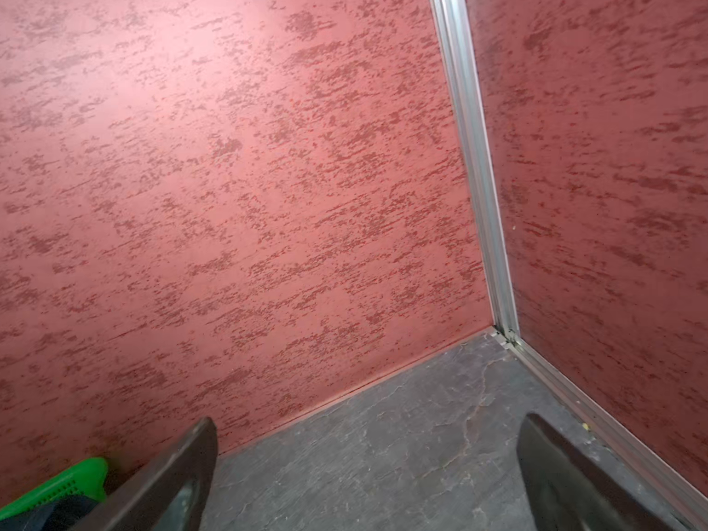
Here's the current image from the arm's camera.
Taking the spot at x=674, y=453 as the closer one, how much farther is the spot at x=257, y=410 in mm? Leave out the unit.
234
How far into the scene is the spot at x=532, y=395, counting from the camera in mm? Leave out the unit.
470
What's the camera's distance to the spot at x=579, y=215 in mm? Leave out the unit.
370
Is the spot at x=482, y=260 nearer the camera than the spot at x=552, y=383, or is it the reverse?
spot at x=552, y=383
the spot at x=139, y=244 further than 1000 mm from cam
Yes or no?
No.
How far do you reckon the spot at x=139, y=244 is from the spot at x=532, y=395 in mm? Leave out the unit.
622
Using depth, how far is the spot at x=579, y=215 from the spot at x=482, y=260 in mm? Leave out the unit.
230
